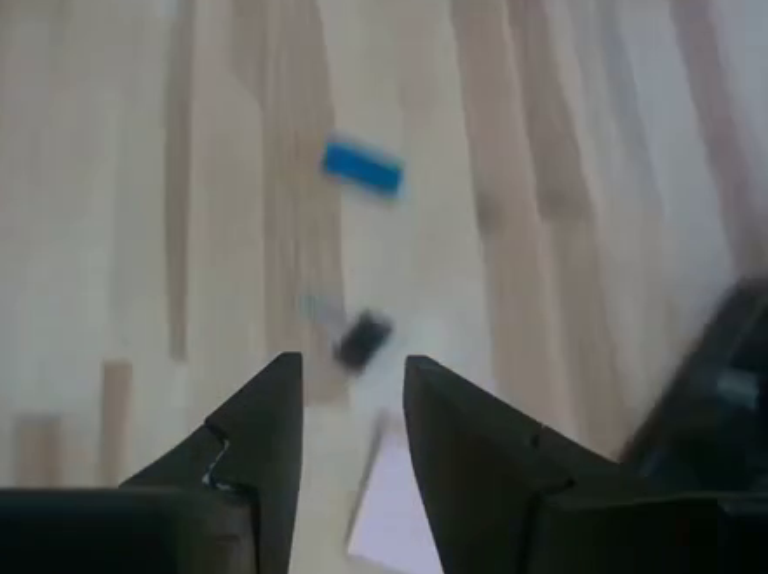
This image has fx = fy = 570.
What is the distance that the fingertips are from the tiny blue block? In cm, please.
25.7cm

